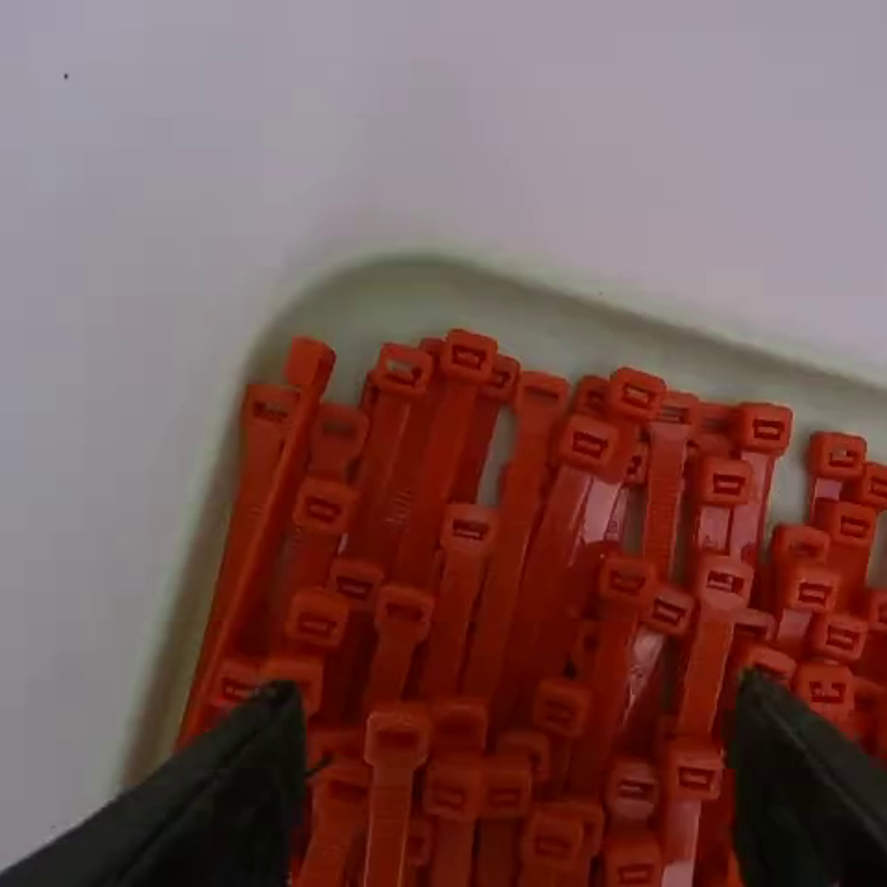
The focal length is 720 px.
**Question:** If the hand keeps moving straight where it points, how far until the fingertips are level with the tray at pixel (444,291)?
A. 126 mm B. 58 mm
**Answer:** B

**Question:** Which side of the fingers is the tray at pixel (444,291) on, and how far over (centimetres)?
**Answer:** left: 1.3 cm

